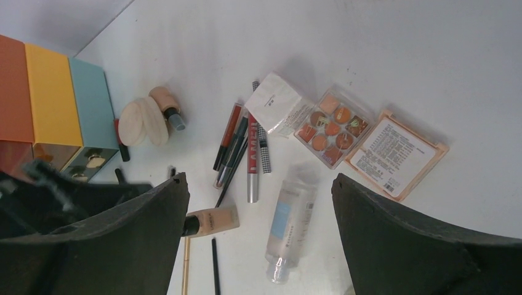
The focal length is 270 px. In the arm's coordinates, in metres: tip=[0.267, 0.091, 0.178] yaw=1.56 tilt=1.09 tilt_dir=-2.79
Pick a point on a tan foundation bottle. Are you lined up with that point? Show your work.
Tan foundation bottle: at (207, 221)
Where the gripper would land if it went straight down: (349, 173)
Offset right in the picture ≈ -0.156 m
Offset up in the picture ≈ -0.059 m
Picture right, in the arm's axes = (cos(yaw), sin(yaw)) = (cos(1.56), sin(1.56)) = (0.011, 1.000)
Picture up, in the arm's axes = (-sin(yaw), cos(yaw)) = (-1.000, 0.011)
Move = offset right × picture right + offset up × picture up = -0.156 × (0.011, 1.000) + (-0.059) × (-1.000, 0.011) = (0.057, -0.157) m
New position = tip + move = (0.267, 0.091) + (0.057, -0.157) = (0.324, -0.066) m
Length of the move = √(0.057² + (-0.157)²) = 0.167 m
Lined up (within 0.02 m)? 0.167 ≥ 0.02, so no
